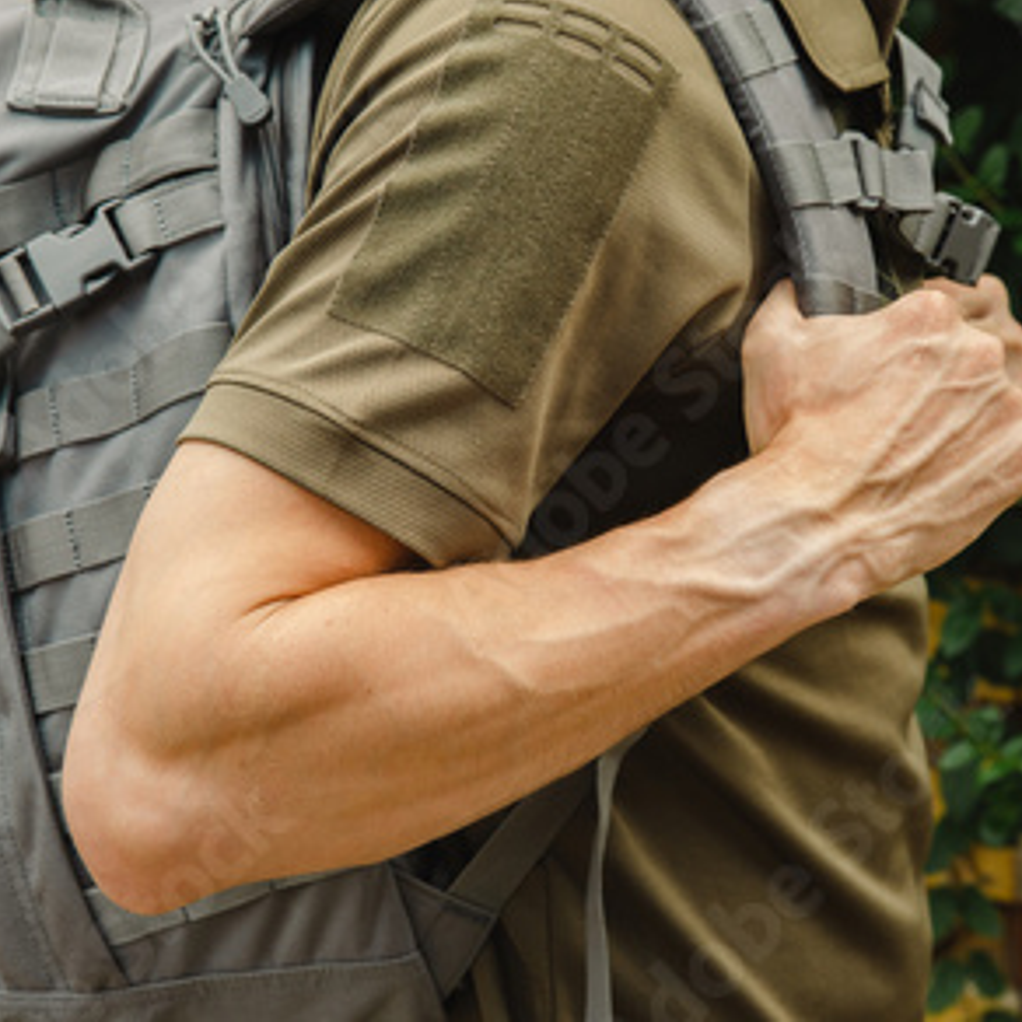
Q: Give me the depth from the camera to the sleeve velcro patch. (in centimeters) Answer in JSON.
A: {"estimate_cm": 98.9}
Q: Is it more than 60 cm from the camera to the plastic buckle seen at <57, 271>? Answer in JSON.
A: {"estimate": true}
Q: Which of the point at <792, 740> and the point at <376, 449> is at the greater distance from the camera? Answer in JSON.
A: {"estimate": "point at <792, 740>"}
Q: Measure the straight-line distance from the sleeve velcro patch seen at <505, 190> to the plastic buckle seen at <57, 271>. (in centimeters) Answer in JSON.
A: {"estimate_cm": 19.3}
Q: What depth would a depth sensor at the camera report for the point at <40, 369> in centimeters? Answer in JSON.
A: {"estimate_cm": 110.3}
